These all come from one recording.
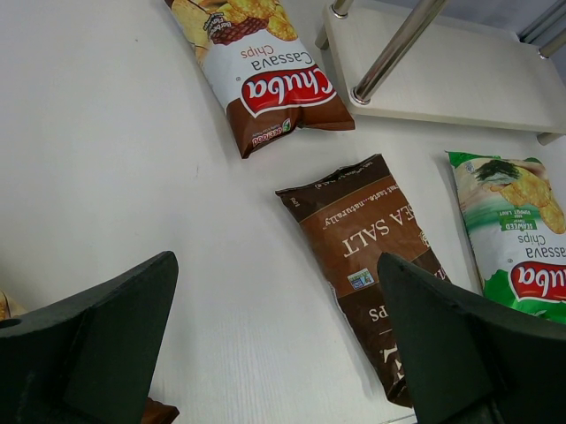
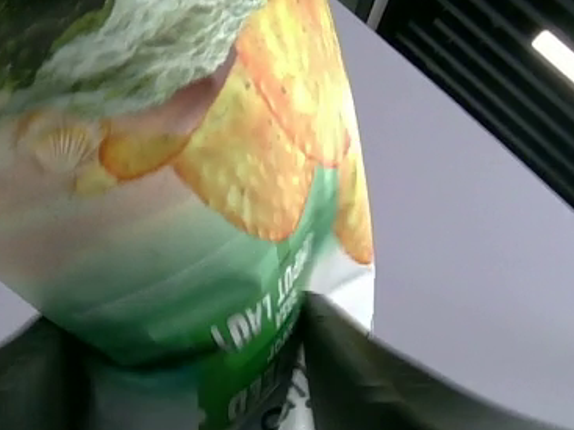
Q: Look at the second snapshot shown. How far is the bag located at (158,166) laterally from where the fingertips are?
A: left 0.006 m
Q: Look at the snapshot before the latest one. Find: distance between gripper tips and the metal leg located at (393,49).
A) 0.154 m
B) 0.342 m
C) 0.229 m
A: B
